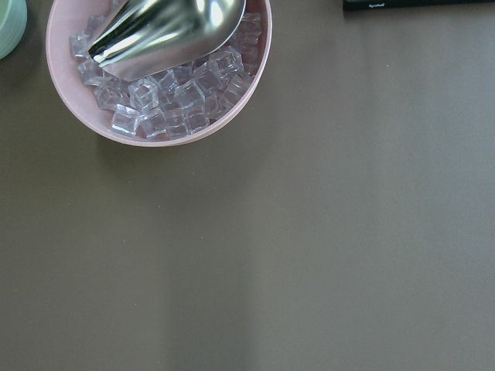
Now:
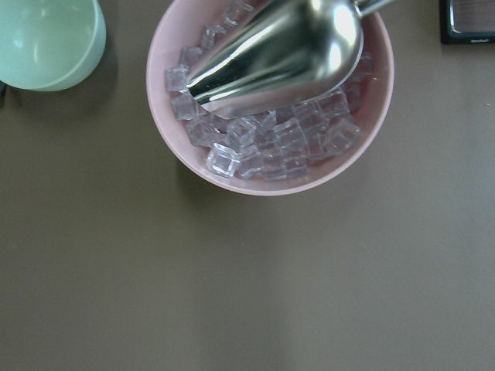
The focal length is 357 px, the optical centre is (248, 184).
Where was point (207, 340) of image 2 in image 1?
[128, 301]
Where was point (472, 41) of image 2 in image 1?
[370, 6]
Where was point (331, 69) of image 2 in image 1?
[214, 26]
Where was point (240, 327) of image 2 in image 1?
[159, 287]
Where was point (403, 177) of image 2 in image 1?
[309, 137]
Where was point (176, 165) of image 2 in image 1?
[97, 134]
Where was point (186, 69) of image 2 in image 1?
[87, 34]
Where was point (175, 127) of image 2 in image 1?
[82, 92]
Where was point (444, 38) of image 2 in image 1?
[345, 4]
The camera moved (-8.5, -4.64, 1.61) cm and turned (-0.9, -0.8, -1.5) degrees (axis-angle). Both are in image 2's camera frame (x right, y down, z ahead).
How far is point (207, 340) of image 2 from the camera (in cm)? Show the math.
Same point in image 1: (128, 301)
Lens distortion: small
With the camera's turn undone = (128, 301) rotated by (0.9, 0.8, 1.5) degrees = (131, 291)
Shift in x = 131 - 207 = -76 px
Pixels from centre = 131 - 248 = -117 px
Depth = (focal length · move right - pixels from centre · move ahead) / shift = (357 · (-8.5) - (-117) · 1.61) / (-76) = (-3034.5 - (-188.37)) / (-76) = -2846.13 / (-76) = 37.4 cm
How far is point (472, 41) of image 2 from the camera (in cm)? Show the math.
Same point in image 1: (370, 6)
Lens distortion: small
With the camera's turn undone = (370, 6) rotated by (0.9, 0.8, 1.5) degrees = (381, 1)
Shift in x = 381 - 472 = -91 px
Pixels from centre = 381 - 248 = 133 px
Depth = (focal length · move right - pixels from centre · move ahead) / shift = (357 · (-8.5) - 133 · 1.61) / (-91) = (-3034.5 - 214.13) / (-91) = -3248.63 / (-91) = 35.7 cm
